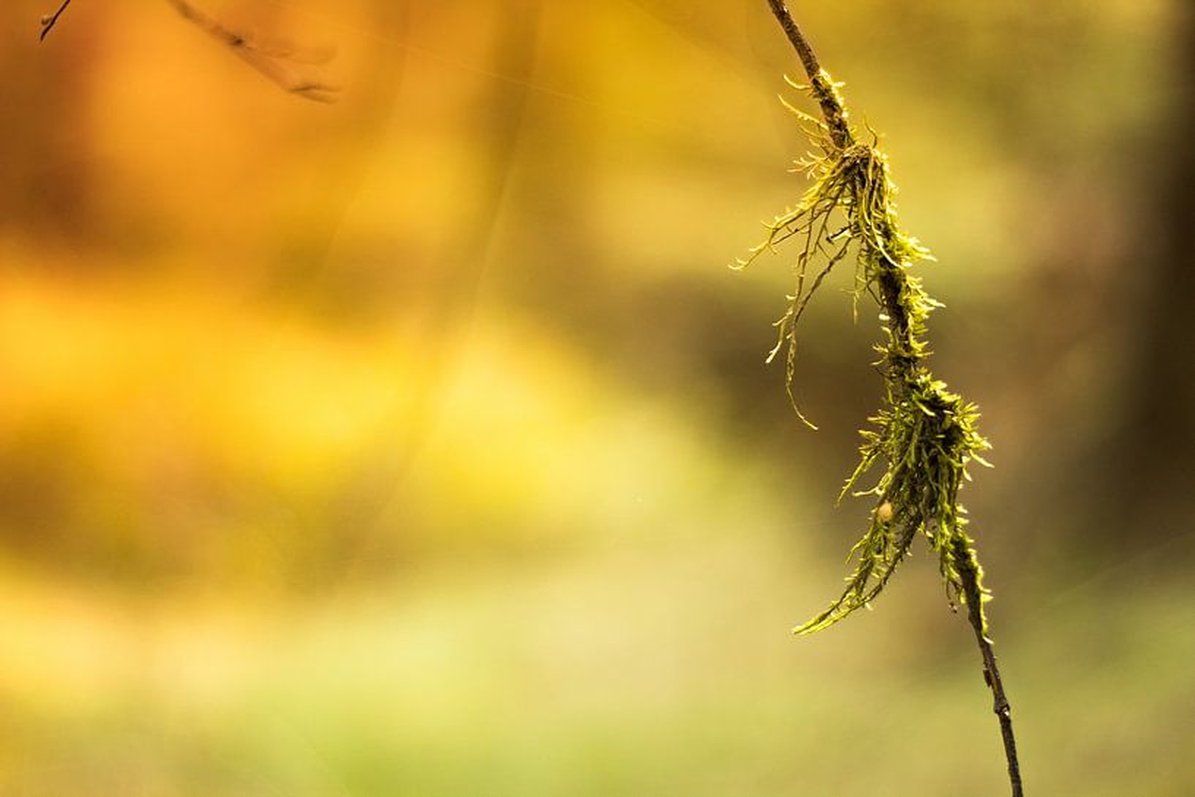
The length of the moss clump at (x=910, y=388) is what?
0.105 metres
